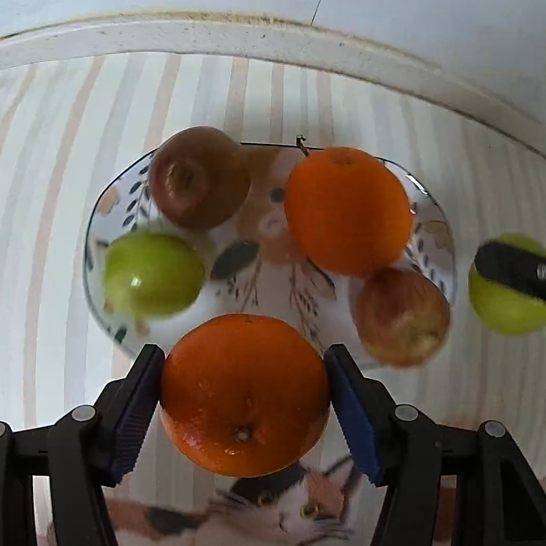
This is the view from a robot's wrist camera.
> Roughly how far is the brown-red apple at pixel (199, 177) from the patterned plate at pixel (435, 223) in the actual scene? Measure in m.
0.191 m
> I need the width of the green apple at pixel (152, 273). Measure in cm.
5.7 cm
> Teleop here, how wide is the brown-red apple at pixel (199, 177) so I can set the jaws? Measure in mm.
60 mm
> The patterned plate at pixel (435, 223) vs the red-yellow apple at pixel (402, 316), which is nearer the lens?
The red-yellow apple
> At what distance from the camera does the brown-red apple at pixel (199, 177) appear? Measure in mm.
170 mm
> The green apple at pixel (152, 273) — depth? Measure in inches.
6.6 in
